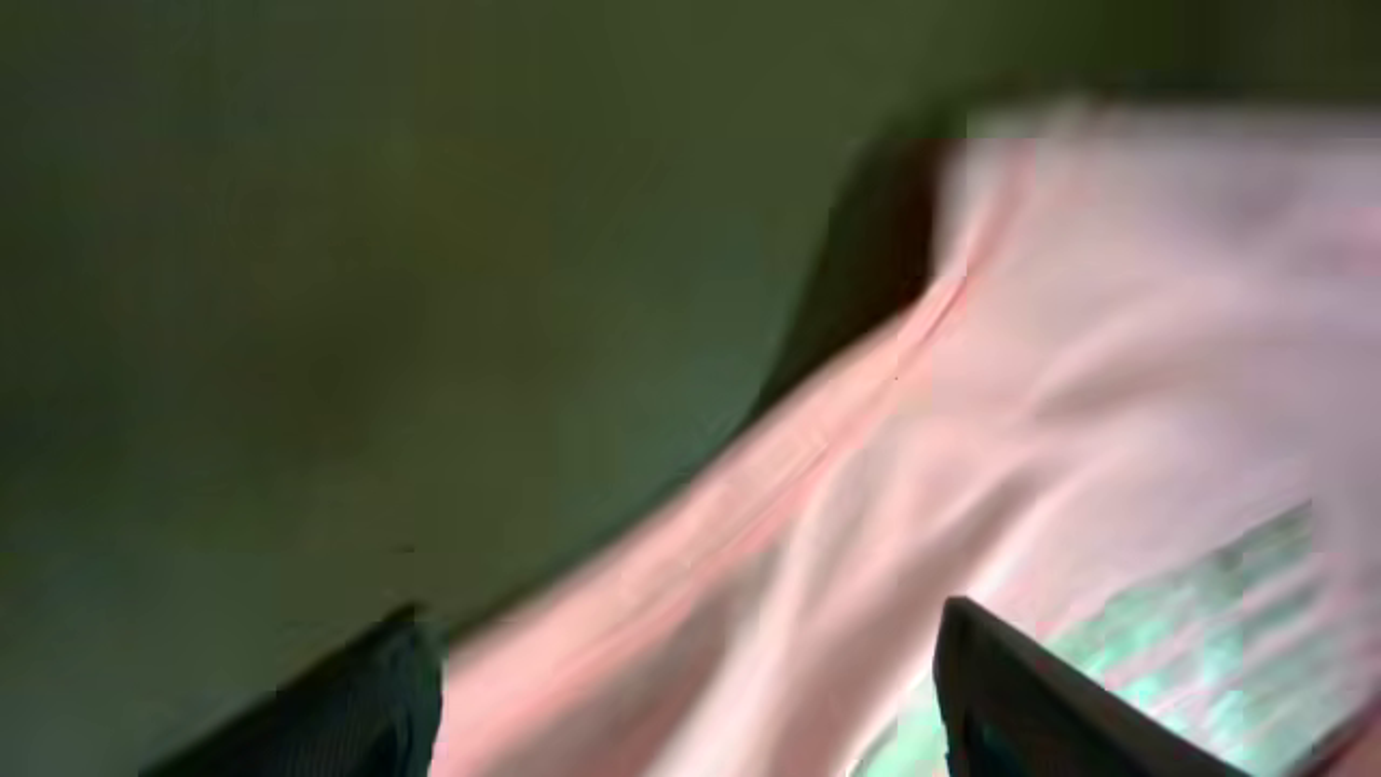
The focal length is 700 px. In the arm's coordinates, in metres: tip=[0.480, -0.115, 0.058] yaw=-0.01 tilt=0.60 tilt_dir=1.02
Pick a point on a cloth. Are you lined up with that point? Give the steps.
Cloth: at (1047, 456)
Where the gripper would land, going straight down: (591, 552)
Gap right in the picture ≈ 0.136 m
Gap up in the picture ≈ 0.020 m
Picture right, in the arm's axes = (cos(yaw), sin(yaw)) = (cos(-0.01), sin(-0.01)) = (1.000, -0.010)
Picture up, in the arm's axes = (-sin(yaw), cos(yaw)) = (0.010, 1.000)
Move = gap right * picture right + gap up * picture up = 0.136 * (1.000, -0.010) + 0.020 * (0.010, 1.000) = (0.136, 0.019) m
New position = tip + move = (0.480, -0.115) + (0.136, 0.019) = (0.616, -0.096) m
Length of the move = sqrt(0.136^2 + 0.019^2) = 0.137 m
Lined up (within 0.02 m)? 0.137 >= 0.02, so no
